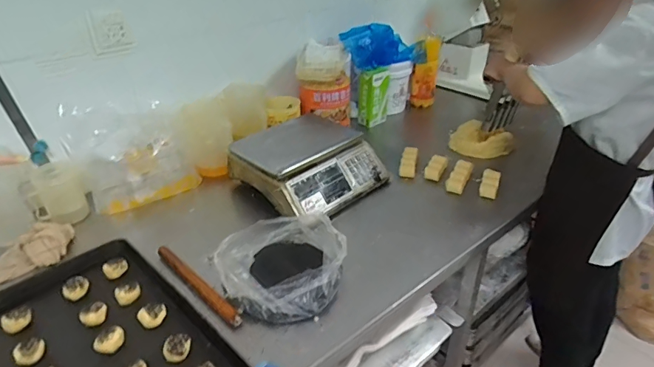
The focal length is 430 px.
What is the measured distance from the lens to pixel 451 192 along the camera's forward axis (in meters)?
1.21

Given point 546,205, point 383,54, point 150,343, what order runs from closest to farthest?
1. point 150,343
2. point 546,205
3. point 383,54

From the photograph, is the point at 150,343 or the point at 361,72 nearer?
the point at 150,343

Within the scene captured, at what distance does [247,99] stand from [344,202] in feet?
1.49

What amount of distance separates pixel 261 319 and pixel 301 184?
1.168 feet

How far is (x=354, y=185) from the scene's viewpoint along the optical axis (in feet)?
3.79

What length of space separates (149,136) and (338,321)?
707 millimetres

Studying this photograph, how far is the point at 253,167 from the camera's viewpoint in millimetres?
1104

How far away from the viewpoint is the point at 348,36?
138.9 cm

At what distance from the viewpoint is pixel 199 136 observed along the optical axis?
122.0 centimetres

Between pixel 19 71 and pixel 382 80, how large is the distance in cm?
100.6

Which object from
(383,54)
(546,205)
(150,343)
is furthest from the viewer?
(383,54)

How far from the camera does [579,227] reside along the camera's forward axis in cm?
135.4

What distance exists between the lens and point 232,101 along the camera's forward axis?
126.6 centimetres

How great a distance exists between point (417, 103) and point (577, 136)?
72.2 cm

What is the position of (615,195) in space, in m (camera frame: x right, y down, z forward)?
(0.765, 0.031, 1.151)

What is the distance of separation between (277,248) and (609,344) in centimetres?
179.4

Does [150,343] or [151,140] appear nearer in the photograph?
[150,343]

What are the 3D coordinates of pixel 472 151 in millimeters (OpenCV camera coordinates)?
(468, -105, 1393)

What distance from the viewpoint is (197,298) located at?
0.87 metres

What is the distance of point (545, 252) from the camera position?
149.2 centimetres

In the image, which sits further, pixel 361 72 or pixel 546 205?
pixel 361 72

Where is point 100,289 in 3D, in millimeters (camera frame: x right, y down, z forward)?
(-467, 217, 891)
